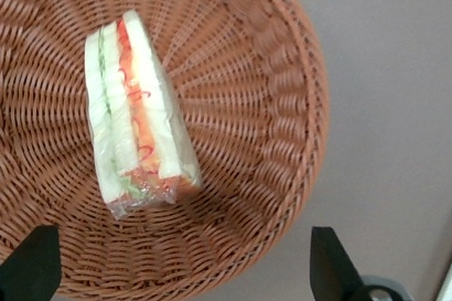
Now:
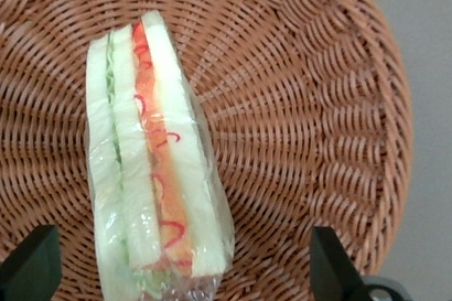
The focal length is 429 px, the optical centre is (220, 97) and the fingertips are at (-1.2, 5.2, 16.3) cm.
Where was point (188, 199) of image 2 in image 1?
[155, 131]
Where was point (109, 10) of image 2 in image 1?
[100, 12]
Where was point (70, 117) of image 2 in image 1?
[75, 95]
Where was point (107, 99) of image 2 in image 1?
[100, 74]
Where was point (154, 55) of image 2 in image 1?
[132, 41]
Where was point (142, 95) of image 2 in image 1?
[124, 68]
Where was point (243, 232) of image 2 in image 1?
[212, 176]
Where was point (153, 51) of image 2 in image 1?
[131, 38]
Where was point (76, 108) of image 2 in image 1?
[79, 87]
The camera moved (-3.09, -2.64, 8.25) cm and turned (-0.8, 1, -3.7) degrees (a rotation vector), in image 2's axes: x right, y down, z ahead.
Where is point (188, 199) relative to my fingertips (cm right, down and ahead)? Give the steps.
In image 1: (155, 131)
Lens distortion: small
With the camera's turn undone = (155, 131) rotated by (0.8, -1, 3.7) degrees = (146, 121)
Disparity in y = 121 − 199 = -78 px
Pixels from centre = 121 − 97 = 24 px
Depth = (focal length × move down − pixels from centre × move ahead) ÷ disparity = (429 × (-2.64) − 24 × 8.25) ÷ (-78) = (-1132.56 − 198) ÷ (-78) = -1330.56 ÷ (-78) = 17.1 cm
Right of the camera = (x − centre x) × depth ÷ focal length = (188 − 220) × 17.1 ÷ 429 = -1.3 cm
Down from the camera = (y − centre y) × depth ÷ focal length = (199 − 97) × 17.1 ÷ 429 = 4.1 cm
From the fingertips = (right, down, depth) − fingertips = (-1.3, 4.1, 17.1) − (-1.2, 5.2, 16.3) = (-0.1, -1.1, 0.8) cm
Is that point where the fingertips would close? maybe
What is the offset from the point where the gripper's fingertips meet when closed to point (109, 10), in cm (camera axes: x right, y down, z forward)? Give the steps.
In image 1: (100, 12)
Lens distortion: small, but the shift is too small to rely on once the turn is undone
Depth ≈ 25.8 cm
Right of the camera = (x − centre x) × depth ÷ focal length = (109 − 220) × 25.8 ÷ 429 = -6.7 cm
Down from the camera = (y − centre y) × depth ÷ focal length = (10 − 97) × 25.8 ÷ 429 = -5.2 cm
From the fingertips = (right, down, depth) − fingertips = (-6.7, -5.2, 25.8) − (-1.2, 5.2, 16.3) = (-5.5, -10.4, 9.5) cm
Is that point where the fingertips would close? no
